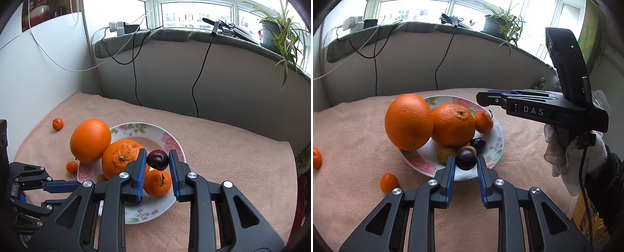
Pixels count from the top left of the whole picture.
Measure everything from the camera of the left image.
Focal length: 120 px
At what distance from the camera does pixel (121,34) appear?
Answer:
0.371 meters.
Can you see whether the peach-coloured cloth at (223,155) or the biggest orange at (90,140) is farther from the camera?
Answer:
The peach-coloured cloth.
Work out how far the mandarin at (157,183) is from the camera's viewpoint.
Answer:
0.129 meters.
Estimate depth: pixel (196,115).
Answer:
0.424 meters.
